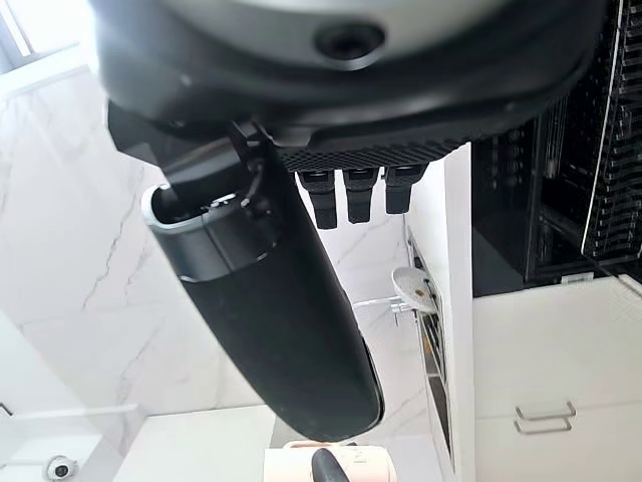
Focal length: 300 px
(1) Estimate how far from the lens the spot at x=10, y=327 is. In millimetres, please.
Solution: 1361 mm
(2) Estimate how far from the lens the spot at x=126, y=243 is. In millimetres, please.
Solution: 1126 mm
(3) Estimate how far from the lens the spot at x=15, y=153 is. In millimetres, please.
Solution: 1009 mm
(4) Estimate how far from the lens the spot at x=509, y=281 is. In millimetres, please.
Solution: 548 mm
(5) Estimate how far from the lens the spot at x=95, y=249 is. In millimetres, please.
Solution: 1145 mm
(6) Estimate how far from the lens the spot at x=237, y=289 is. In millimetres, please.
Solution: 71 mm
